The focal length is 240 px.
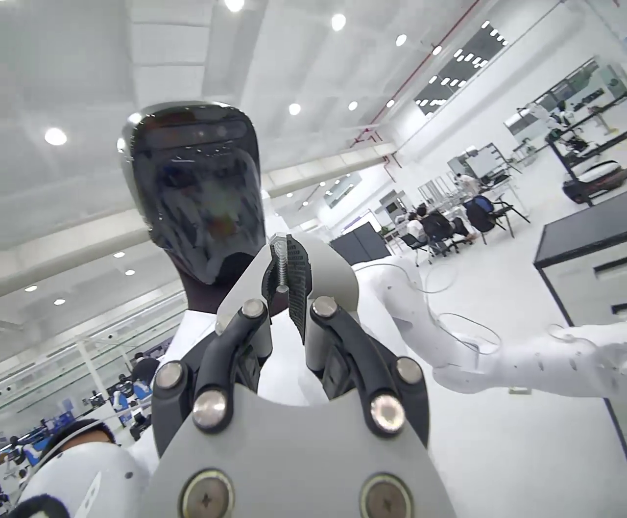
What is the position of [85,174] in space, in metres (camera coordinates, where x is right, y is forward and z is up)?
(-2.993, 3.142, 1.104)

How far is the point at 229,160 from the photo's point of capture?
273 mm

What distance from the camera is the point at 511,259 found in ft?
8.789

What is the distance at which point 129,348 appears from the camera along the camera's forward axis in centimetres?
494.9

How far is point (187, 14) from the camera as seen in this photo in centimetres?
224.4

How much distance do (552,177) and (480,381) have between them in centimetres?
480.8

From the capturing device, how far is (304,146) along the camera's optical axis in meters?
5.353

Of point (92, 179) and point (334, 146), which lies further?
point (334, 146)

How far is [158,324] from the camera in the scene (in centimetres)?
530.5

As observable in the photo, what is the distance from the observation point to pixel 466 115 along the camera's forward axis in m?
4.749

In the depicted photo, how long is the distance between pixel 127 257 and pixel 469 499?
5.519 meters

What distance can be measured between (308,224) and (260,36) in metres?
4.172

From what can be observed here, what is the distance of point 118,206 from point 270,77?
3.215 m

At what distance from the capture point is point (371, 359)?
69 mm

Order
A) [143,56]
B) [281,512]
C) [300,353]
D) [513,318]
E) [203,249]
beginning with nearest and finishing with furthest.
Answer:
[281,512]
[300,353]
[203,249]
[513,318]
[143,56]

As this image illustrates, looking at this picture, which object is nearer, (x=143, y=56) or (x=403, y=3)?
(x=143, y=56)

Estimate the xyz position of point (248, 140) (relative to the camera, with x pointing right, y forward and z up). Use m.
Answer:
(-0.065, 0.284, 0.138)
